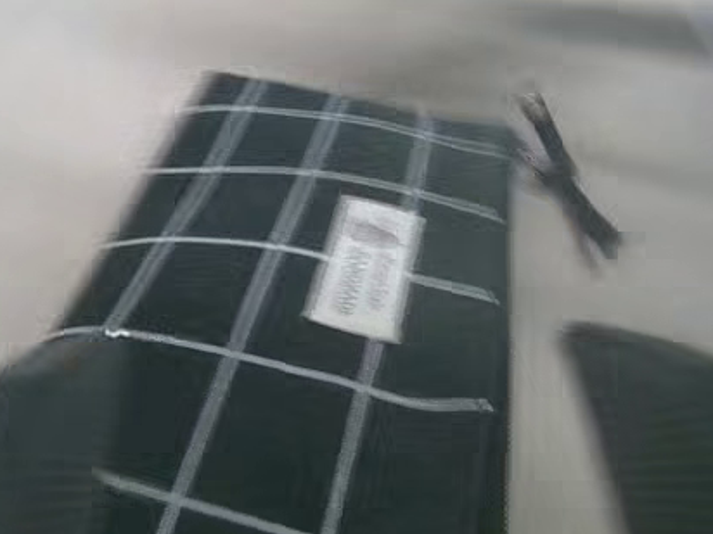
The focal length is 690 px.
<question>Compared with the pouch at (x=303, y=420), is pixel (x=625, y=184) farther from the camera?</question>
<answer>yes</answer>
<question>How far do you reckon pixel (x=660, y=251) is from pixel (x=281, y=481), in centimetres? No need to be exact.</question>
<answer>16 cm</answer>
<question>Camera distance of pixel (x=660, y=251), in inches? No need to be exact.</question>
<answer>10 in</answer>
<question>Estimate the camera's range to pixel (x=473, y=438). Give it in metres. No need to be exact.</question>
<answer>0.16 m</answer>
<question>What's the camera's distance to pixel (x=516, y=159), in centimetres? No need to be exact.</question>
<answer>27 cm</answer>
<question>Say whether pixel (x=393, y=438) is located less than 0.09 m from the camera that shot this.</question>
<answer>no</answer>
